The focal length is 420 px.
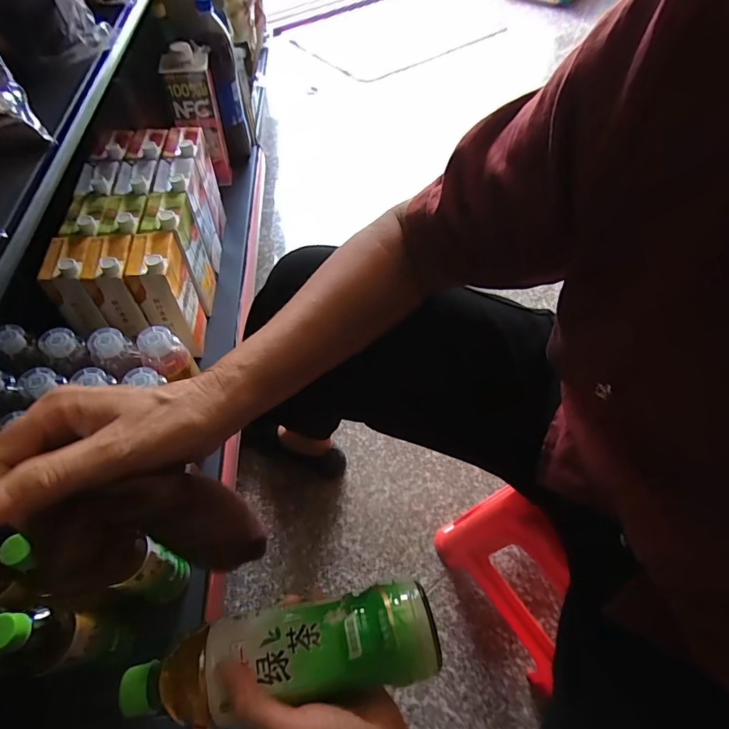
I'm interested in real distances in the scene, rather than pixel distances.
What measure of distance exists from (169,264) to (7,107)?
29.7cm

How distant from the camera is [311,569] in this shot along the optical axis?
0.710 meters

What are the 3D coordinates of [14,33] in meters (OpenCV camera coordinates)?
(-0.347, -0.322, 0.439)

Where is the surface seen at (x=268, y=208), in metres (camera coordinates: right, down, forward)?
(-0.304, -0.468, 1.356)

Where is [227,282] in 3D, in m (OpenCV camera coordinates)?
(-0.309, -0.176, 0.952)

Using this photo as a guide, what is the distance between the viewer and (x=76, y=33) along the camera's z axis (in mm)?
495

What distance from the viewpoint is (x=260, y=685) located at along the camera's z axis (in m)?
0.240

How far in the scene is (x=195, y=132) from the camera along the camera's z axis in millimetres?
862

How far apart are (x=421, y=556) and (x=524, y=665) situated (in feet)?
0.737

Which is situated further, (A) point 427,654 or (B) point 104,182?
(B) point 104,182

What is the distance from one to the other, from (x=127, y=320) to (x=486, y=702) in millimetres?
838

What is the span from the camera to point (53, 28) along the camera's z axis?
473mm

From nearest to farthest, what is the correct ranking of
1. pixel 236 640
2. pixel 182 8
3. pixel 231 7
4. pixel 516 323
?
pixel 236 640
pixel 516 323
pixel 182 8
pixel 231 7

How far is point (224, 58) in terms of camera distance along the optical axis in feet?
3.499

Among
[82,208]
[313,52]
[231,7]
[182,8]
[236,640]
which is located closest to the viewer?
[236,640]

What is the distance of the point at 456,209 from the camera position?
0.285 meters

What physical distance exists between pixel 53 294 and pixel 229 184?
2.033ft

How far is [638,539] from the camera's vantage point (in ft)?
0.843

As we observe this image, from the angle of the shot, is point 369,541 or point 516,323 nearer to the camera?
point 516,323

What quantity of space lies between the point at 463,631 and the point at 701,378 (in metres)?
0.631

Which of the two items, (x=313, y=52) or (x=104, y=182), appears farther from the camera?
(x=313, y=52)

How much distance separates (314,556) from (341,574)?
0.057 m

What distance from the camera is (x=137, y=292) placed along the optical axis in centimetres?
65.1
